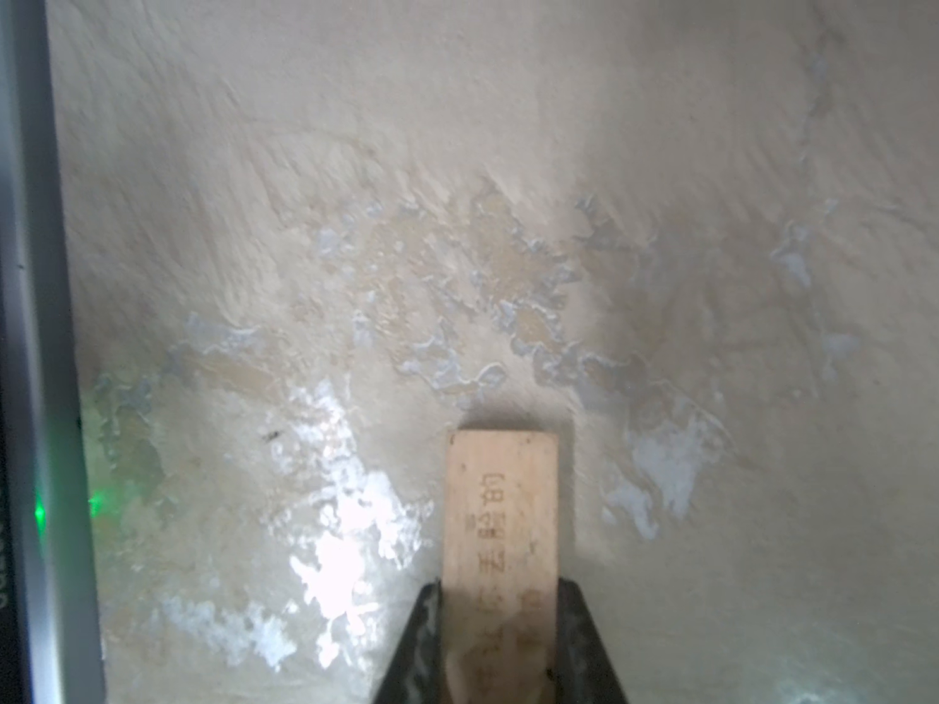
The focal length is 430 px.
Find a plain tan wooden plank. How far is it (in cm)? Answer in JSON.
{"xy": [501, 485], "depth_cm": 9.4}
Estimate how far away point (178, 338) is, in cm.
11.3
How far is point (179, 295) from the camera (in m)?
0.115
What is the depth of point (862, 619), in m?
0.102
